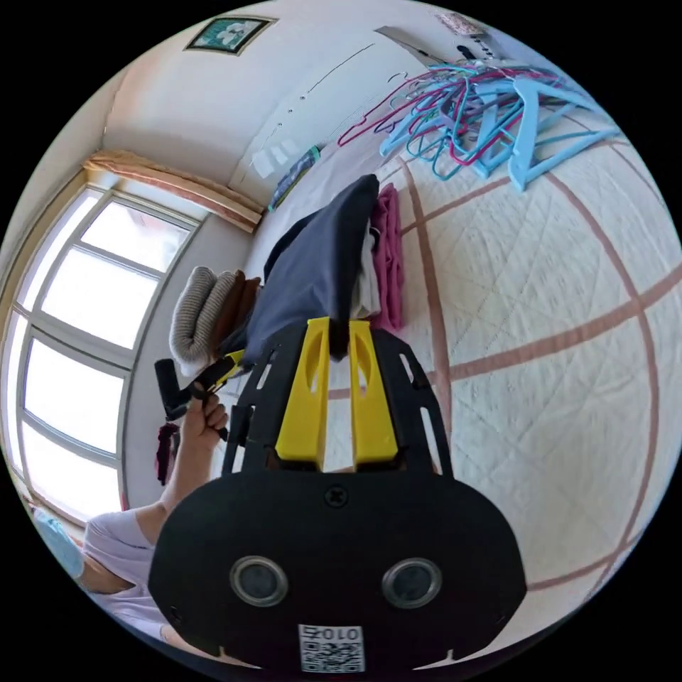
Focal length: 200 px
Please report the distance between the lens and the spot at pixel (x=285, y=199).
106 centimetres

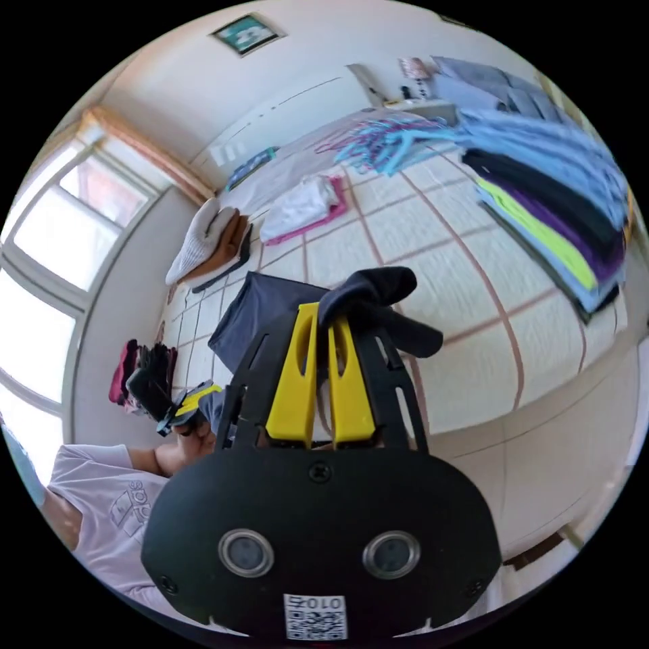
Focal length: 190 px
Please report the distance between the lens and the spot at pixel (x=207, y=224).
53 centimetres

